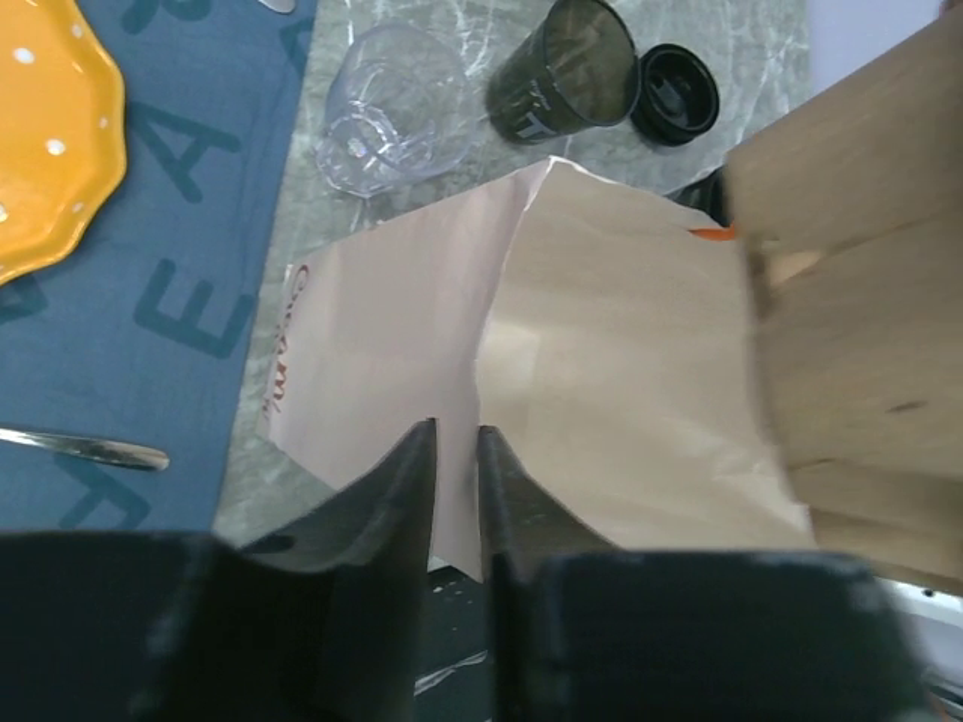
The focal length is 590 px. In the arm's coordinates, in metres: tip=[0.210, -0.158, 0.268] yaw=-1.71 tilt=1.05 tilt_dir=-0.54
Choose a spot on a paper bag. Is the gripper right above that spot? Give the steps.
Paper bag: pixel (560, 282)
Going straight down, the gripper lands at: (238, 406)
Offset right in the image ≈ 0.038 m
Offset up in the image ≈ 0.044 m
Image right, in the arm's axes = (cos(yaw), sin(yaw)) = (cos(-1.71), sin(-1.71)) = (-0.139, -0.990)
Image up, in the arm's axes = (-sin(yaw), cos(yaw)) = (0.990, -0.139)
Move = offset right × image right + offset up × image up = 0.038 × (-0.139, -0.990) + 0.044 × (0.990, -0.139) = (0.038, -0.044) m
Target = tip + move = (0.210, -0.158) + (0.038, -0.044) = (0.248, -0.202) m
Distance to move = √(0.038² + (-0.044)²) = 0.058 m
Lined up (within 0.02 m)? 0.058 ≥ 0.02, so no
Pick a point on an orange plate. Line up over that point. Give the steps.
Orange plate: pixel (62, 83)
Going straight down, the gripper lands at: (238, 406)
Offset right in the image ≈ -0.094 m
Offset up in the image ≈ 0.170 m
Image right, in the arm's axes = (cos(yaw), sin(yaw)) = (cos(-1.71), sin(-1.71)) = (-0.139, -0.990)
Image up, in the arm's axes = (-sin(yaw), cos(yaw)) = (0.990, -0.139)
Move = offset right × image right + offset up × image up = -0.094 × (-0.139, -0.990) + 0.170 × (0.990, -0.139) = (0.181, 0.069) m
Target = tip + move = (0.210, -0.158) + (0.181, 0.069) = (0.391, -0.089) m
Distance to move = √(0.181² + 0.069²) = 0.194 m
Lined up already (within 0.02 m)? 0.194 ≥ 0.02, so no
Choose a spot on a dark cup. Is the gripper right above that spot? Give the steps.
Dark cup: pixel (533, 101)
Going straight down, the gripper lands at: (238, 406)
Offset right in the image ≈ 0.175 m
Offset up in the image ≈ 0.212 m
Image right, in the arm's axes = (cos(yaw), sin(yaw)) = (cos(-1.71), sin(-1.71)) = (-0.139, -0.990)
Image up, in the arm's axes = (-sin(yaw), cos(yaw)) = (0.990, -0.139)
Move = offset right × image right + offset up × image up = 0.175 × (-0.139, -0.990) + 0.212 × (0.990, -0.139) = (0.186, -0.203) m
Target = tip + move = (0.210, -0.158) + (0.186, -0.203) = (0.396, -0.361) m
Distance to move = √(0.186² + (-0.203)²) = 0.275 m
Lined up (within 0.02 m)? 0.275 ≥ 0.02, so no
